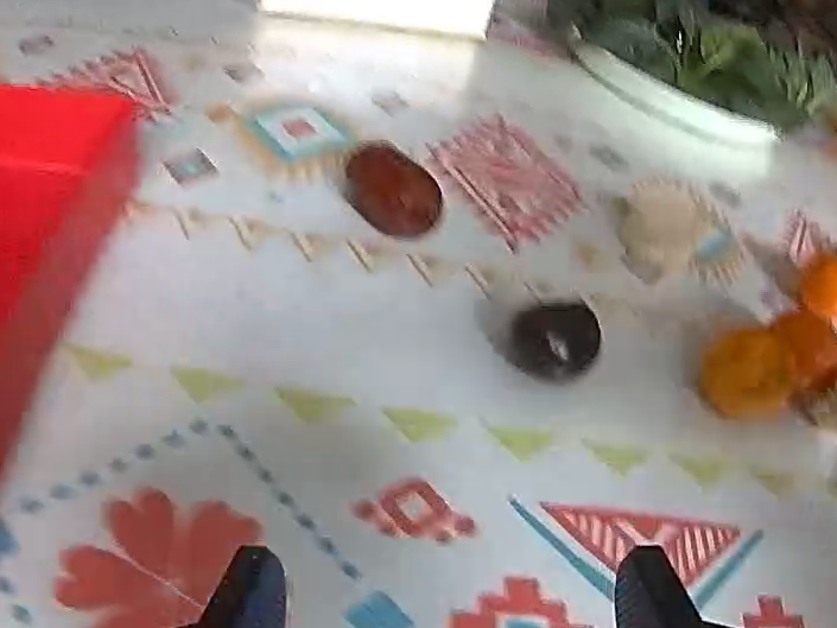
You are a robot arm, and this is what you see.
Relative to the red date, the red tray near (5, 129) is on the left in the image.
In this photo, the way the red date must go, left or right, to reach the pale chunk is right.
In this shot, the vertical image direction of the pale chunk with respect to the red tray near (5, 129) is down.
